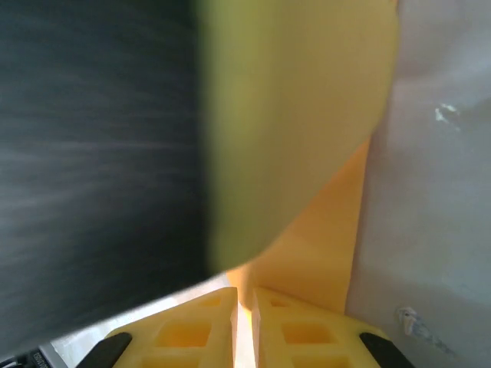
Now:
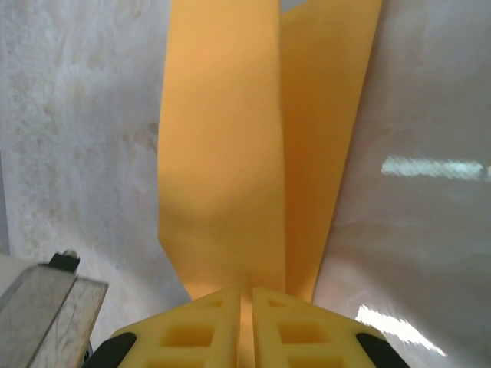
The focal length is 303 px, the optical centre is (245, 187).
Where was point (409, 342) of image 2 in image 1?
out of view
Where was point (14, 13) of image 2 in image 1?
out of view
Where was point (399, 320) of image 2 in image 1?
out of view
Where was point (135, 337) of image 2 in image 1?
on the gripper
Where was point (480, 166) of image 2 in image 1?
out of view
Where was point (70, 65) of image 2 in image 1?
out of view
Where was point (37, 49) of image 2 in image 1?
out of view
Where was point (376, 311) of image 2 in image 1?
out of view
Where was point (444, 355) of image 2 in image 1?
out of view
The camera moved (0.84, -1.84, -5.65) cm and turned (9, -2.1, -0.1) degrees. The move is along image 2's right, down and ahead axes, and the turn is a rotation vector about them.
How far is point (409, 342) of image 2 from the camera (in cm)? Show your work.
Match in image 1: out of view, so can't triangulate
Depth by eye ≈ 9.3 cm
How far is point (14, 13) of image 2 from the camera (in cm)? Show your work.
Match in image 1: out of view, so can't triangulate
Depth by eye ≈ 35.3 cm
